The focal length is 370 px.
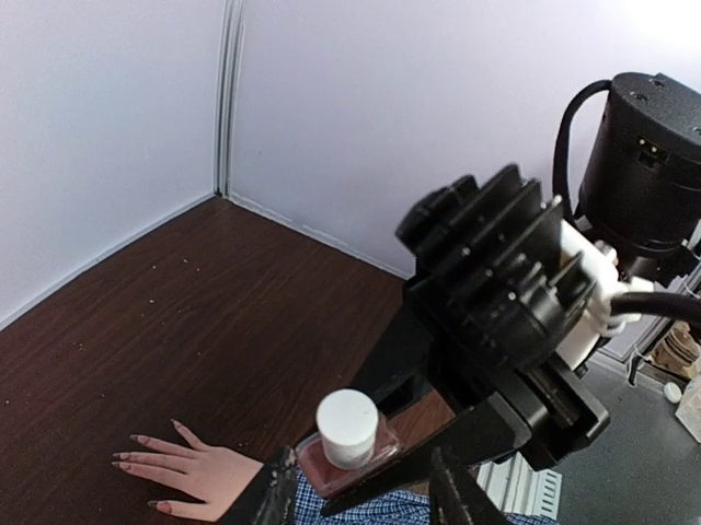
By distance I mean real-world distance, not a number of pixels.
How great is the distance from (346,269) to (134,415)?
1.461 ft

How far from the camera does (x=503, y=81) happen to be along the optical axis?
501mm

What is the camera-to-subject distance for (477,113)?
0.545 metres

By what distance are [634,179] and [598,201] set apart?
2.1 centimetres

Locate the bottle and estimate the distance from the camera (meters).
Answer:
(348,435), 0.089 meters

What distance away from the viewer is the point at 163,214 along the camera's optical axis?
0.714m

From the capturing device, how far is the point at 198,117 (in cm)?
69.4

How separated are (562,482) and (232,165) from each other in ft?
2.984

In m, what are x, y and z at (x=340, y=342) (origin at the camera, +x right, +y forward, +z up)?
(-0.031, 0.549, -0.105)

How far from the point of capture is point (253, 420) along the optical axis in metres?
0.417

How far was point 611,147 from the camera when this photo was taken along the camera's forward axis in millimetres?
112

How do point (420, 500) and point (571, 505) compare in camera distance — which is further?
point (571, 505)

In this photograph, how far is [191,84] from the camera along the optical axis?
63.0 centimetres

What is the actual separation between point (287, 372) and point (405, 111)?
467 millimetres

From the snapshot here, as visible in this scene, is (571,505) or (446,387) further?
(571,505)

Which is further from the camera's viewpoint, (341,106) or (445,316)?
(341,106)

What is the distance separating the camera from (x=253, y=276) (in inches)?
24.61

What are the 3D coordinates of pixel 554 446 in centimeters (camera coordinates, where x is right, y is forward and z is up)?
(7.1, 11.3, -6.4)
